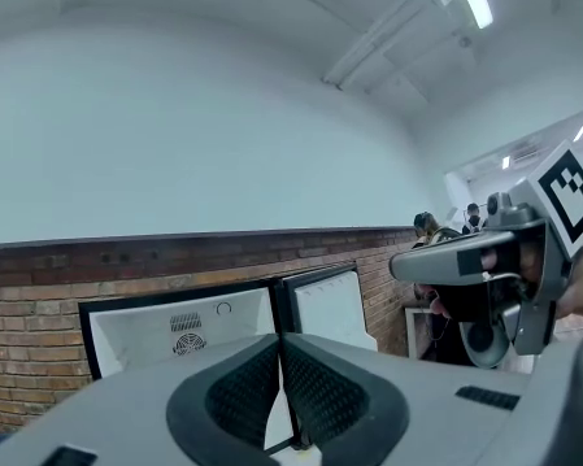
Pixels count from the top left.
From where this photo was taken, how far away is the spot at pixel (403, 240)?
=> Depth: 1.745 metres.
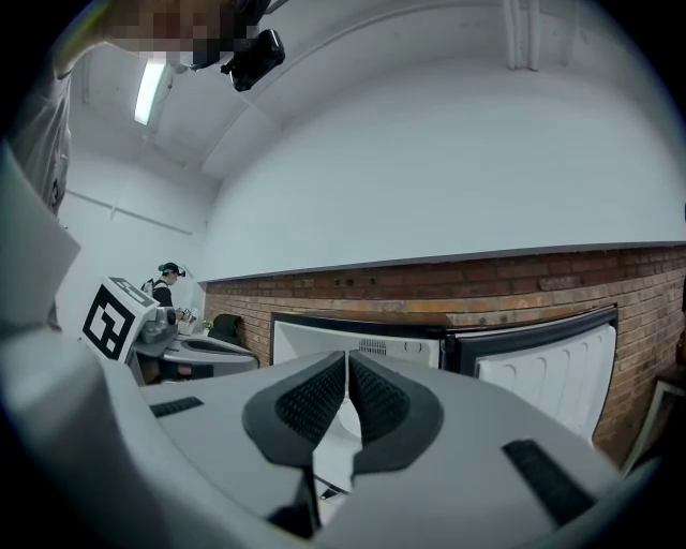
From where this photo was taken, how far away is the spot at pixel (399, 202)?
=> Depth: 0.585 metres.
